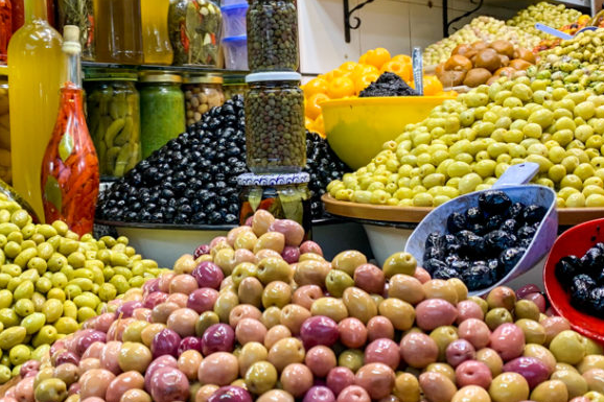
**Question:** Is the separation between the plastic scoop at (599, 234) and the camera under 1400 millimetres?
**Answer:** yep

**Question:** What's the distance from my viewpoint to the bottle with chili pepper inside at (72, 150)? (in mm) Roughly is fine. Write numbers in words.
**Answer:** one thousand three hundred fifty-two millimetres

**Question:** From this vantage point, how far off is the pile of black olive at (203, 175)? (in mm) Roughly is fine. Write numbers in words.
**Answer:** one thousand four hundred ten millimetres

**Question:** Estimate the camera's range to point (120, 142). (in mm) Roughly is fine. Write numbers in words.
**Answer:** one thousand five hundred eighty-four millimetres

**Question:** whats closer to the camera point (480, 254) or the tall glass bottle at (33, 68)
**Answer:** point (480, 254)

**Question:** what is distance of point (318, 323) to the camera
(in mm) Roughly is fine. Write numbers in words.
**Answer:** eight hundred sixty-four millimetres

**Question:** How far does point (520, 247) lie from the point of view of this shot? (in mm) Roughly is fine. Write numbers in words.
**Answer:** one thousand twenty-one millimetres

